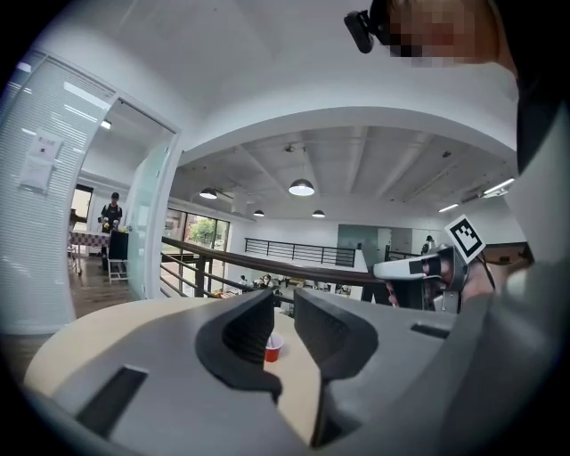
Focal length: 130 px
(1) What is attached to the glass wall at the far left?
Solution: Sheets of white paper are attached to the glass.
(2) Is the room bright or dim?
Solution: Bright
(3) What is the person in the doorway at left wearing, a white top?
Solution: No, their top is dark.
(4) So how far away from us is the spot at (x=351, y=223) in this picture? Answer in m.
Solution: ~5.9 meters
